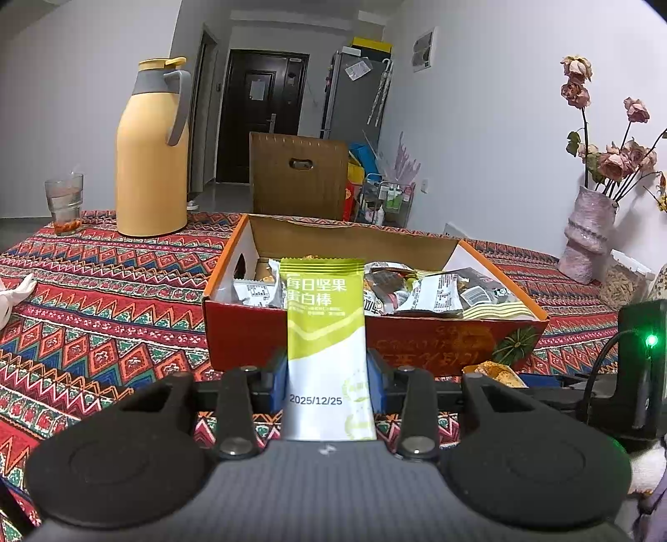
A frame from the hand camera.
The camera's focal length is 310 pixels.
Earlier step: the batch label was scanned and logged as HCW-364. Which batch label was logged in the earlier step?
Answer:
HCW-364
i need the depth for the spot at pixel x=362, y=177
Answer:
253.0 centimetres
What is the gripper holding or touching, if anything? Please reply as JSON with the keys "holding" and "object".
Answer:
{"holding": true, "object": "green and white wrapped bar"}
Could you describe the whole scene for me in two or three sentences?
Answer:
A black gripper is at a table covered with a red, geometric-patterned cloth, with a green and white wrapped bar upright between its fingers. Behind it sits an open cardboard box of small wrapped packets, with a yellow jug and a glass on the left and a vase of pink flowers on the right. In the background are white walls, a dark door and a grey fridge.
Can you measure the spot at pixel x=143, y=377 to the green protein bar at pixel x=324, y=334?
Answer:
17.0 centimetres
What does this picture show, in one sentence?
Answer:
It shows a black gripper with a wrapped snack bar in front of an open box of packets on a colourful patterned tablecloth in a home.
